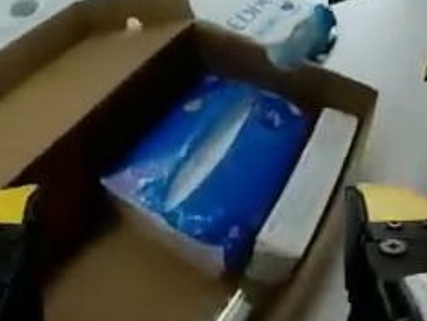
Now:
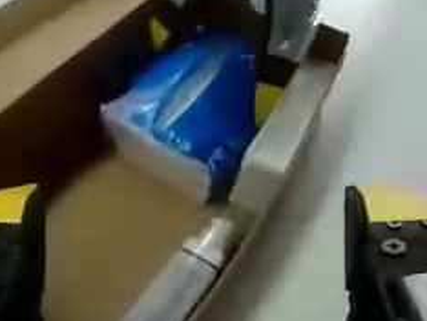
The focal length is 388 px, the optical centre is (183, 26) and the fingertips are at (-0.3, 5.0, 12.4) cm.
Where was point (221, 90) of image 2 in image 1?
[236, 160]
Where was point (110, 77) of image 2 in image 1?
[112, 145]
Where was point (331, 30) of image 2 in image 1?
[358, 84]
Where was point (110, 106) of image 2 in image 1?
[111, 180]
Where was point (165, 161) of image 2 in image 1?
[174, 240]
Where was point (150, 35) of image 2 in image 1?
[156, 95]
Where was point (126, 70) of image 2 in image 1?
[130, 137]
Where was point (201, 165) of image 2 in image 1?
[215, 247]
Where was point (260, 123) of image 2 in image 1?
[278, 191]
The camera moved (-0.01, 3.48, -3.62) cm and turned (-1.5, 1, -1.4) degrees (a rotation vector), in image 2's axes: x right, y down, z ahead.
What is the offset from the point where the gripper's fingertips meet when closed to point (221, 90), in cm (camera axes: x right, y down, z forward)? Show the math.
Match in image 1: (236, 160)
Lens distortion: too large to triangulate
Depth: about 27.3 cm
Right of the camera = (x - centre x) * depth / focal length = (221 - 183) * 27.3 / 388 = 2.7 cm
Down from the camera = (y - centre y) * depth / focal length = (90 - 26) * 27.3 / 388 = 4.5 cm
From the fingertips = (right, down, depth) - fingertips = (2.7, 4.5, 27.3) - (-0.3, 5.0, 12.4) = (3.0, -0.5, 14.9) cm
Is that point where the fingertips would close? no
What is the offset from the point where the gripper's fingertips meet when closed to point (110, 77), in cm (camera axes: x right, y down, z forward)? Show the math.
Match in image 1: (112, 145)
Lens distortion: too large to triangulate
Depth: about 28.7 cm
Right of the camera = (x - centre x) * depth / focal length = (110 - 183) * 28.7 / 388 = -5.4 cm
Down from the camera = (y - centre y) * depth / focal length = (77 - 26) * 28.7 / 388 = 3.8 cm
From the fingertips = (right, down, depth) - fingertips = (-5.4, 3.8, 28.7) - (-0.3, 5.0, 12.4) = (-5.1, -1.2, 16.3) cm
Is that point where the fingertips would close? no
